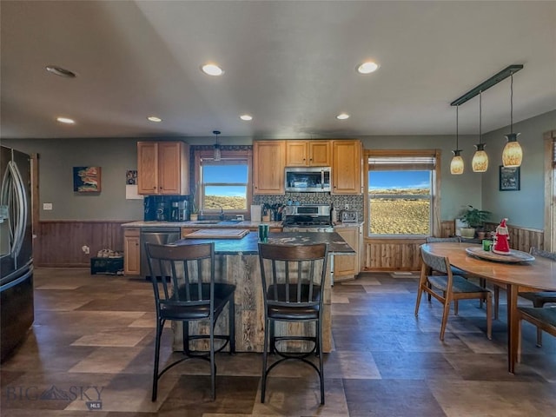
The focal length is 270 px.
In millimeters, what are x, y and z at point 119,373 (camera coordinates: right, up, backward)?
(-1192, -1244, -2016)

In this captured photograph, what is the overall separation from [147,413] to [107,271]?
145 inches

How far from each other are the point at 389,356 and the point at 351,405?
2.29ft

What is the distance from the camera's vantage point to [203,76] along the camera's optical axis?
248cm

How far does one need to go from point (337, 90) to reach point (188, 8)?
1665 mm

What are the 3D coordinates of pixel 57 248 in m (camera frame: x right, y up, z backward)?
(-4.16, -0.75, -5.06)

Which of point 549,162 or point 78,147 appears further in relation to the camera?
point 78,147

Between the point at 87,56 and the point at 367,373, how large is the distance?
130 inches

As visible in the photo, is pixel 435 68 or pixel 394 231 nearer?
pixel 435 68

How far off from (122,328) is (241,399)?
5.37 ft

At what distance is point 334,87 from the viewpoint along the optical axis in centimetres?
270

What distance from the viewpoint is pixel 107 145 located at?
5074mm

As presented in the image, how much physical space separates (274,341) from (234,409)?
63 cm

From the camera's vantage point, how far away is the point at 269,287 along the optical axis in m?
2.11

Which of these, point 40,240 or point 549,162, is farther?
point 40,240

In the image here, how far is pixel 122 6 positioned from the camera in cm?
158

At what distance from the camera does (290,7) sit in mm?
1577

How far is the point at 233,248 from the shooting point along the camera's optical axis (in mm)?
2139

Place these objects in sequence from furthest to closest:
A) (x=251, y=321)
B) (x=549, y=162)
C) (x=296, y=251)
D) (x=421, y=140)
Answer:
(x=421, y=140) → (x=549, y=162) → (x=251, y=321) → (x=296, y=251)

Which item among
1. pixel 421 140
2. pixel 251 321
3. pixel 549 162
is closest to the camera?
pixel 251 321

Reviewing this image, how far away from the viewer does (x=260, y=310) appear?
2.28 metres

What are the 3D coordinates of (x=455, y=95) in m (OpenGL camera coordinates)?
(1.94, 1.23, -2.92)

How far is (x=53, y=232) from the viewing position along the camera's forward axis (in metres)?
5.06
